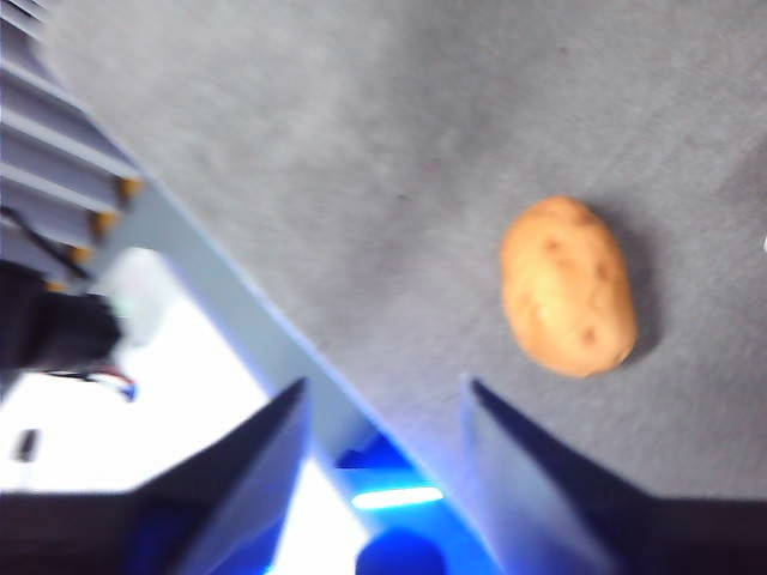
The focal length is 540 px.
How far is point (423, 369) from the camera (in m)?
0.34
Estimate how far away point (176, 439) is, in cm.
41.4
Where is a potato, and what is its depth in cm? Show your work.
Pixel: (569, 288)
Edges: (548, 198), (581, 377)
Apparent size = sqrt((581 - 548)^2 + (377 - 198)^2) = 182 px
True size ≈ 9.4 cm
Distance from the camera = focal length * true size / apparent size = 540 * 9.4 / 182 = 27.9 cm
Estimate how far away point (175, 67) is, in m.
0.51
